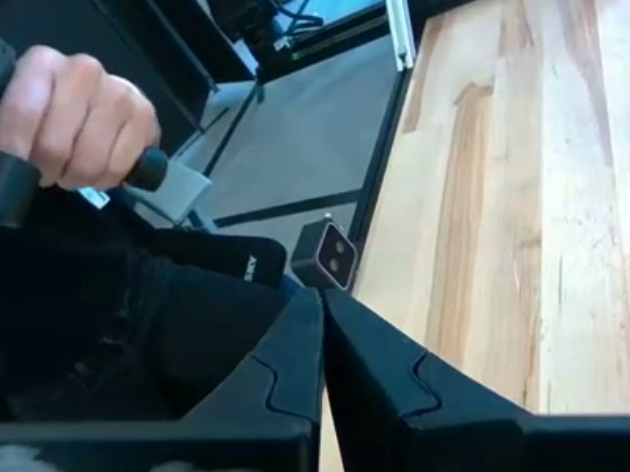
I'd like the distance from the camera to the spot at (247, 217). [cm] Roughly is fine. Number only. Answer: 237
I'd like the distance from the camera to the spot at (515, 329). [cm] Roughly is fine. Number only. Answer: 33
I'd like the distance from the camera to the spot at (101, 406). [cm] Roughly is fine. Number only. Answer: 75
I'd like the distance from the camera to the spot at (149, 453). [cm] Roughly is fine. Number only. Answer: 3
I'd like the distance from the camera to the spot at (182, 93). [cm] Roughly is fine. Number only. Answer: 338
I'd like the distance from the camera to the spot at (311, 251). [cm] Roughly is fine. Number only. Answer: 39
